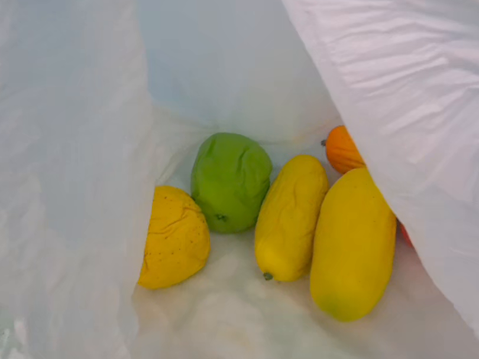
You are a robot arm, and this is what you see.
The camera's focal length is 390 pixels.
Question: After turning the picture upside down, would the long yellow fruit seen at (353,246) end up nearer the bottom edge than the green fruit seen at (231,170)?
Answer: no

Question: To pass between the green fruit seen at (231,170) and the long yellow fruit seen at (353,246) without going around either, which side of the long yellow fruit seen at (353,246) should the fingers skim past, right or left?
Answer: left

